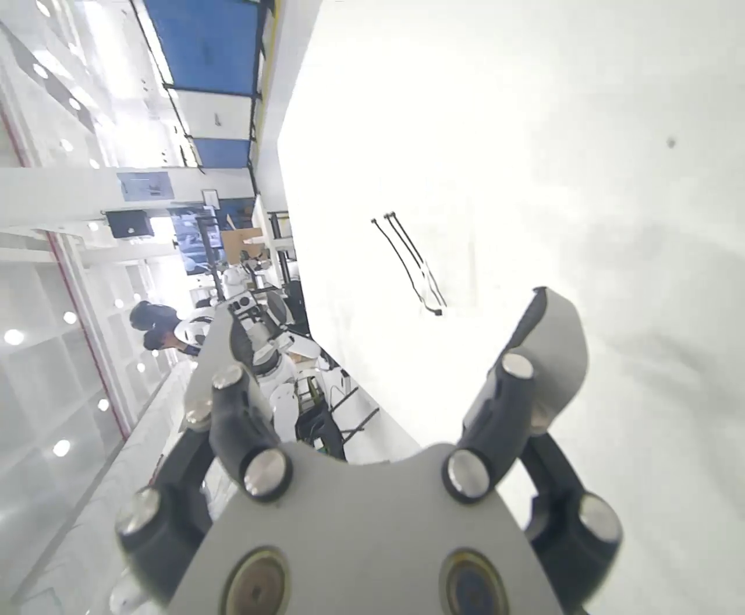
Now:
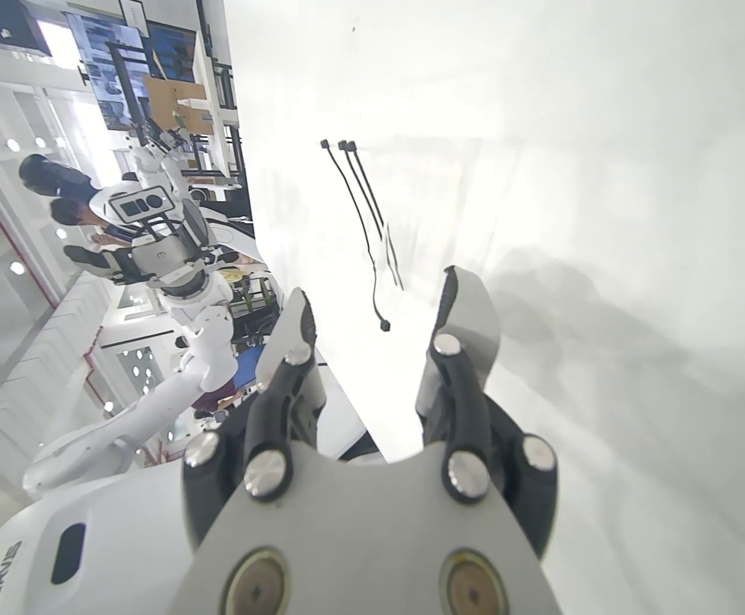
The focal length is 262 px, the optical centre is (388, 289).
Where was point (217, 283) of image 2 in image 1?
[286, 362]
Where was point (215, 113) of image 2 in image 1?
[269, 244]
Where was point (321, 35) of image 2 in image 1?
[360, 167]
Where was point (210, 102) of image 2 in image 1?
[266, 237]
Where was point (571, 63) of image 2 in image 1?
[505, 135]
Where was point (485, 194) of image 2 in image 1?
[484, 212]
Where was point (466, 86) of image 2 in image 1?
[456, 162]
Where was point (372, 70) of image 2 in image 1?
[396, 173]
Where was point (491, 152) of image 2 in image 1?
[480, 188]
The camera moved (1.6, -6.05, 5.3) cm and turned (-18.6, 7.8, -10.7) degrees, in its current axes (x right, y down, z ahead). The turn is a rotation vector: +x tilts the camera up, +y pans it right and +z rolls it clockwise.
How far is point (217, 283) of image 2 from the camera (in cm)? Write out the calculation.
In image 1: (286, 362)
Lens distortion: small
Corrected for the turn = (286, 362) rotated by (18.6, -7.8, 10.7) degrees = (241, 253)
Shift in y = 253 − 283 = -30 px
Pixels from centre = 253 − 289 = -36 px
Depth = (focal length × move down − pixels from centre × move ahead) / shift = (262 × (-6.05) − (-36) × 5.3) / (-30) = (-1585.1 − (-190.8)) / (-30) = -1394.3 / (-30) = 46.5 cm
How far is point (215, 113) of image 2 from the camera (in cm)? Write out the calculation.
In image 1: (269, 244)
Lens distortion: small
Corrected for the turn = (269, 244) rotated by (18.6, -7.8, 10.7) degrees = (224, 108)
Shift in x = 224 − 215 = 9 px, too small to triangulate
Estimated depth ≈ 143.2 cm
